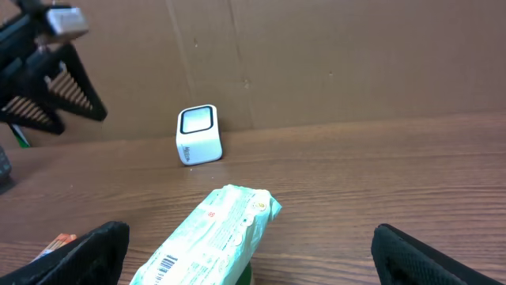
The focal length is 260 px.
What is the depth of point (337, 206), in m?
0.360
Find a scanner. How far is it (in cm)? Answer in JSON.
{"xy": [198, 135], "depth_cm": 52.5}
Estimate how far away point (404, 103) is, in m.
0.558
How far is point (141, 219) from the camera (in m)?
0.410
